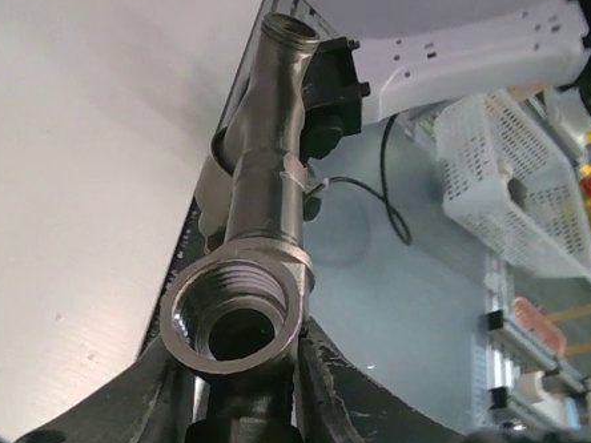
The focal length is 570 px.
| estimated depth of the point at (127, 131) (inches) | 20.2 |
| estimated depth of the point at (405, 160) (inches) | 34.0 |
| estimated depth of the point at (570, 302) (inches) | 125.8 |
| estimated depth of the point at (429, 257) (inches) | 31.9 |
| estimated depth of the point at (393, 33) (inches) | 33.6 |
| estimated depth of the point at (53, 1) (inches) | 20.0 |
